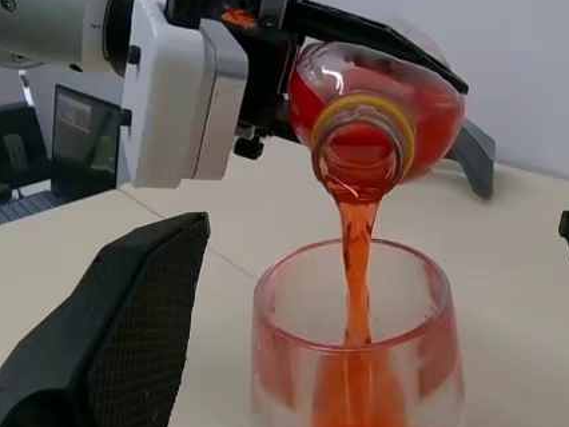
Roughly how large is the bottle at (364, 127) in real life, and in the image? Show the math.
Physical size ≈ 5.5 cm
Endpoints: (290, 103), (443, 154)
Size in the image = √((443 - 290)² + (154 - 103)²) = 161 px
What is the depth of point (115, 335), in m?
0.063
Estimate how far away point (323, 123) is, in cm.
15.7
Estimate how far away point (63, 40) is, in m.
0.218
